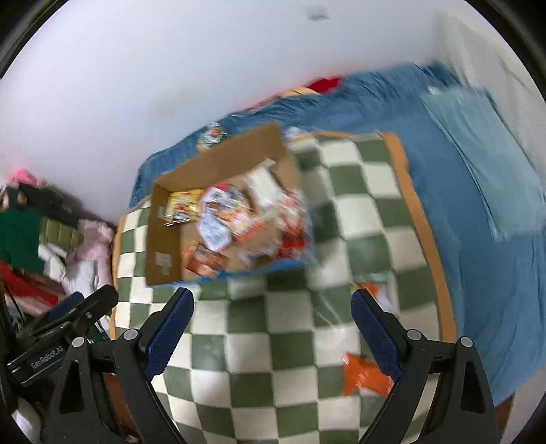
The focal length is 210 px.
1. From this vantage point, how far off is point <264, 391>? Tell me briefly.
It's 29 cm away.
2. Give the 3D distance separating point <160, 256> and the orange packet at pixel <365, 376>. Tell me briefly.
Approximately 47 cm.
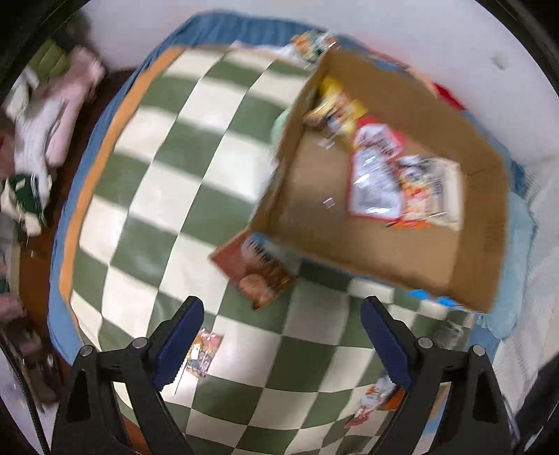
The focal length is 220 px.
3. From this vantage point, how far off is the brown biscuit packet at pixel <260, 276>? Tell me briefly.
It's 24 cm away.
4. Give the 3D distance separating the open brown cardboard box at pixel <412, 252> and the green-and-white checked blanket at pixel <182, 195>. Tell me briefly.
Approximately 33 cm.
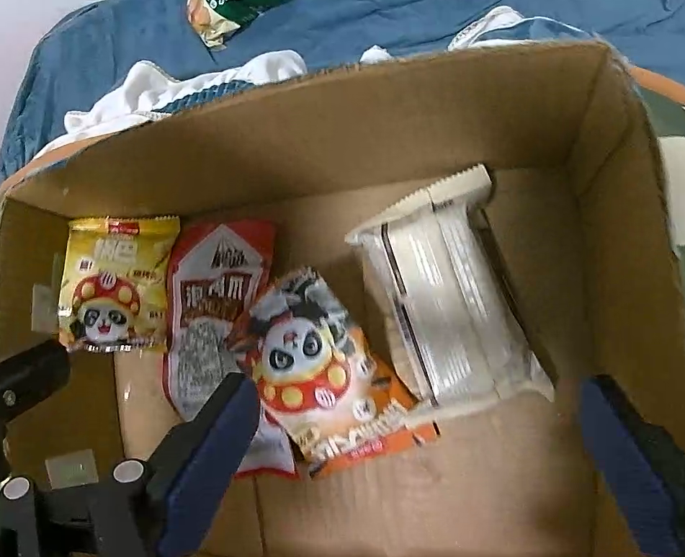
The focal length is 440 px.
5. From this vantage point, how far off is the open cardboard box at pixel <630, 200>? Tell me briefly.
It's 13 cm away.
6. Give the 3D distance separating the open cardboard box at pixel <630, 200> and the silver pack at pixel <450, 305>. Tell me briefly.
Approximately 9 cm.
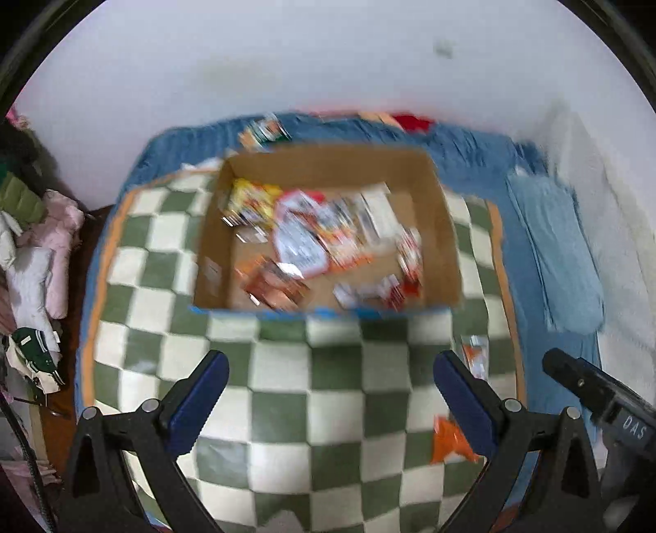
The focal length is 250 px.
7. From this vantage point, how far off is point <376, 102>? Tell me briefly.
It's 86 cm away.
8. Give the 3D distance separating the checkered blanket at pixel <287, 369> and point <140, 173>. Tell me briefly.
Approximately 99 cm.
